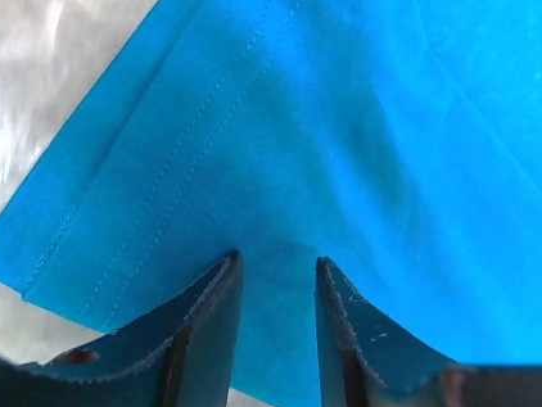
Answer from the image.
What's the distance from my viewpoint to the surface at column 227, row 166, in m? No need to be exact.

0.15 m

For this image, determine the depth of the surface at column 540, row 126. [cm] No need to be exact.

18 cm

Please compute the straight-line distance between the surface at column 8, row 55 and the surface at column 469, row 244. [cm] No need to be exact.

16 cm

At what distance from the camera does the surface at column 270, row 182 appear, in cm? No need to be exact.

16 cm

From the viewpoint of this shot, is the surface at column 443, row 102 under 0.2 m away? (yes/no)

yes

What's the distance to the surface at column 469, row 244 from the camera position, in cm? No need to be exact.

19 cm

